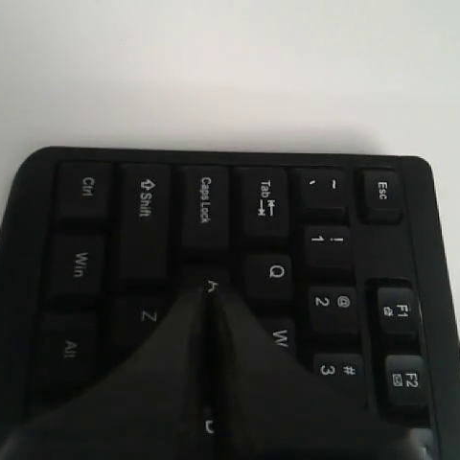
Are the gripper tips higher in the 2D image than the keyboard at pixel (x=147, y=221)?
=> no
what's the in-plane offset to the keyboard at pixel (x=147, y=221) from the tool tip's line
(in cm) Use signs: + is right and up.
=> -1.8, +2.0
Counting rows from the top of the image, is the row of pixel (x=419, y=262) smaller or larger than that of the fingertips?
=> smaller
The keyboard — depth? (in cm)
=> 14.4
